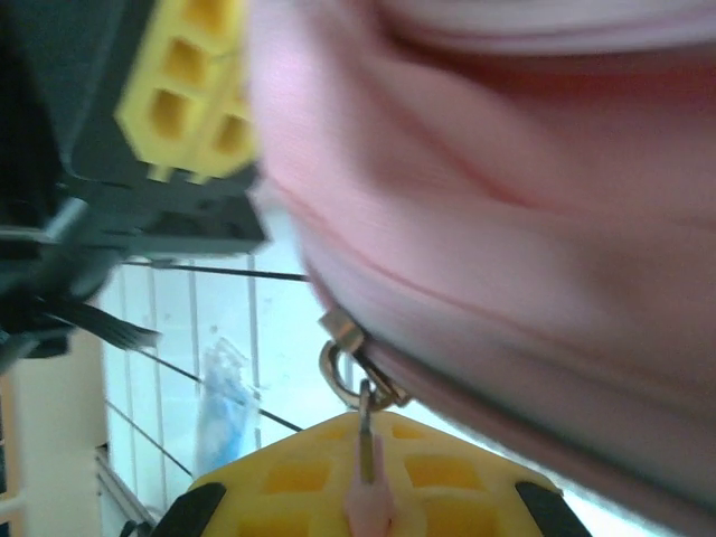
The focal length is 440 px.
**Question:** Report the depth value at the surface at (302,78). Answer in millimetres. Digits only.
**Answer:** 105

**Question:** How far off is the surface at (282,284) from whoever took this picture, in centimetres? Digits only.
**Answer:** 28.9

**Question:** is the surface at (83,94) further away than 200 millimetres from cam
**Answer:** no

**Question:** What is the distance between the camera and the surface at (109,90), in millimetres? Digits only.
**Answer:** 74

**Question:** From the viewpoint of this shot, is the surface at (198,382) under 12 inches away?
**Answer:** no

